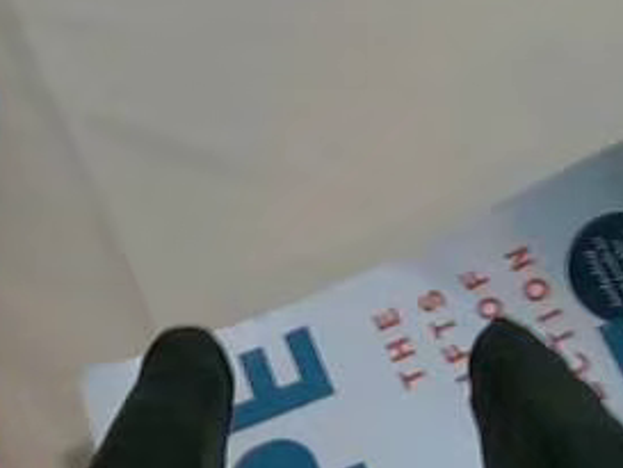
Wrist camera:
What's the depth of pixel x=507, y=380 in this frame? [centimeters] Around 9.2cm.
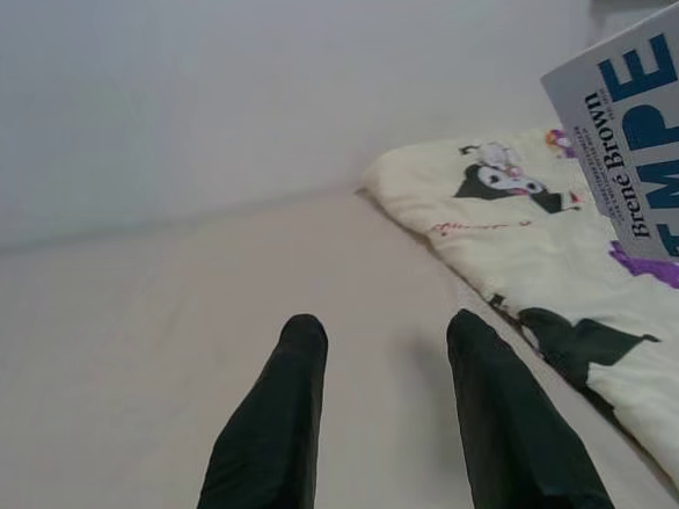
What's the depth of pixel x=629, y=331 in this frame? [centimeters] Around 54.7cm.
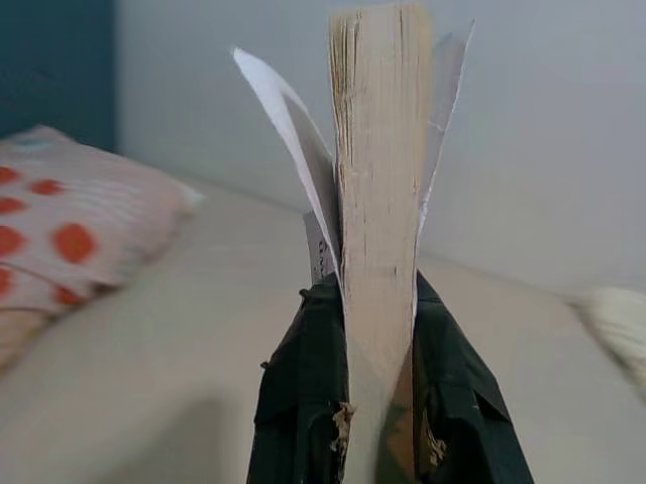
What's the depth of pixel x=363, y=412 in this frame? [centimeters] Around 7.7cm.
